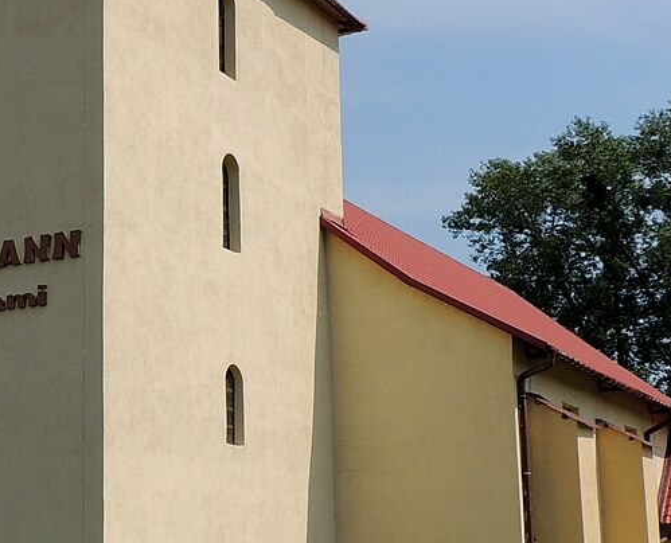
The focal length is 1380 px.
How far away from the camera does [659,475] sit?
30.6m

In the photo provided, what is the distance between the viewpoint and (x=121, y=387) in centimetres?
1660

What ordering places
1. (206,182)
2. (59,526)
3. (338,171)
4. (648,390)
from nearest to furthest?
(59,526) < (206,182) < (338,171) < (648,390)

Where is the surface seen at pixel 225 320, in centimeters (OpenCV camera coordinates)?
(-154, 68, 1924)

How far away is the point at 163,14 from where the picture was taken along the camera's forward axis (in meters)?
18.7

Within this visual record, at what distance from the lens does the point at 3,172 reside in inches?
687

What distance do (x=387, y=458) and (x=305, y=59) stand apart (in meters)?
6.80

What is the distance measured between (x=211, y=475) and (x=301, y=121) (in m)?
6.75

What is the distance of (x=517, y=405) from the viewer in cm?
2041

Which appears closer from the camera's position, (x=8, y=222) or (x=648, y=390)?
(x=8, y=222)

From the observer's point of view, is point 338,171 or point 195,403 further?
point 338,171

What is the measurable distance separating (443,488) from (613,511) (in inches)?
222

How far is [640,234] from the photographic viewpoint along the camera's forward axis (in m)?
48.4

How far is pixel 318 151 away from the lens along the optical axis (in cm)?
2305

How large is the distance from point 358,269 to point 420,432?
2855 mm

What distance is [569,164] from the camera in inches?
1931

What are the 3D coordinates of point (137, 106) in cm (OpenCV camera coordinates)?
(-257, -214, 1772)

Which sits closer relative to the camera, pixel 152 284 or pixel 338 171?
pixel 152 284

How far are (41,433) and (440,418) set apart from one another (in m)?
6.65

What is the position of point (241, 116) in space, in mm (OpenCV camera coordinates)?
(-1415, -2336, 20588)

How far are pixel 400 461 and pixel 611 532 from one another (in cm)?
572

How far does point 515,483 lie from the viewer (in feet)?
65.8

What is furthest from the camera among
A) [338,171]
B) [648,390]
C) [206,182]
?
[648,390]
